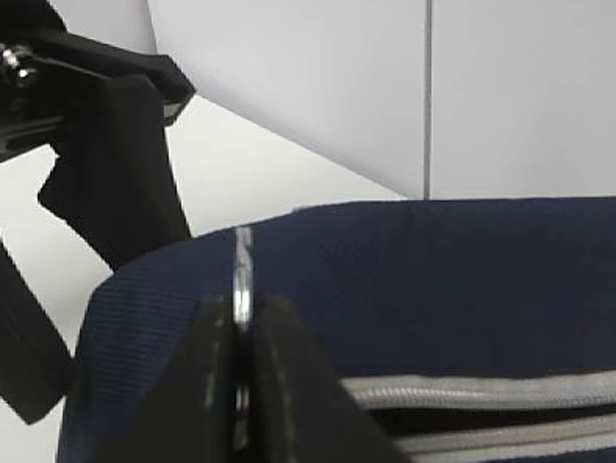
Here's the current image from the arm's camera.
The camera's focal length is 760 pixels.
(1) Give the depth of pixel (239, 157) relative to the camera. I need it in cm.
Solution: Roughly 66.9 cm from the viewpoint.
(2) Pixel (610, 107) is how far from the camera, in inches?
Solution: About 16.9 in.
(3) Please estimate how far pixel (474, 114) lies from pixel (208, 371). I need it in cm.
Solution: My estimate is 44.0 cm.
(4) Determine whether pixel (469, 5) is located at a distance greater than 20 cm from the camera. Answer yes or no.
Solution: Yes.
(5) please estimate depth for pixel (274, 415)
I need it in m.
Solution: Looks like 0.085 m.
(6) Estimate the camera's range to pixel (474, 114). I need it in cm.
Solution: I'd estimate 50.6 cm.
